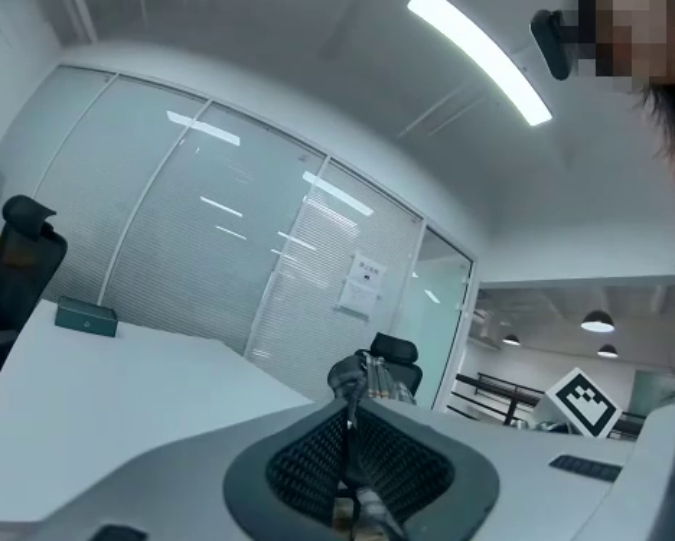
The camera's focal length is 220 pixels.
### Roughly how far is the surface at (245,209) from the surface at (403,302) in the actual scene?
4.8 ft

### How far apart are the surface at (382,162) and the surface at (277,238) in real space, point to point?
4.1 ft

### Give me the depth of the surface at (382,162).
6.5 ft

